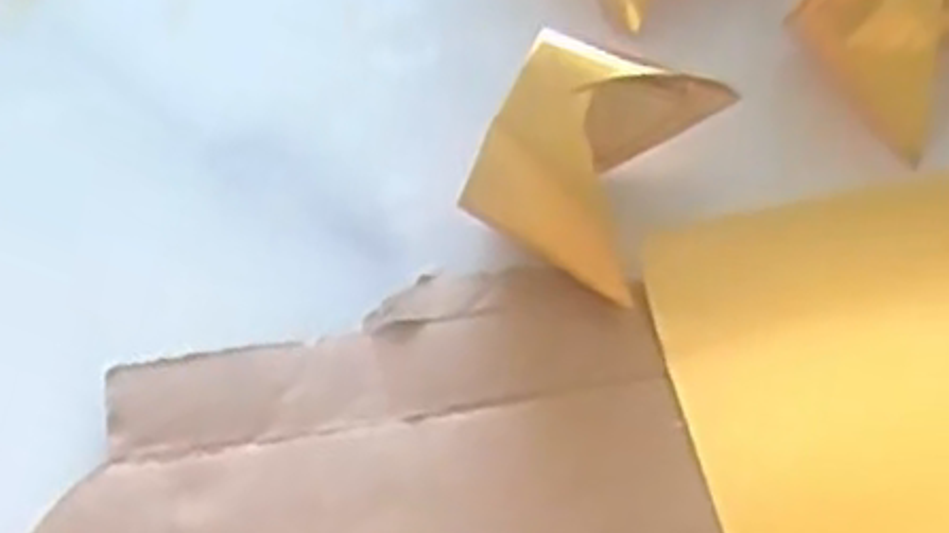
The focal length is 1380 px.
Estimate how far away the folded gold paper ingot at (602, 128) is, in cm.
40.7
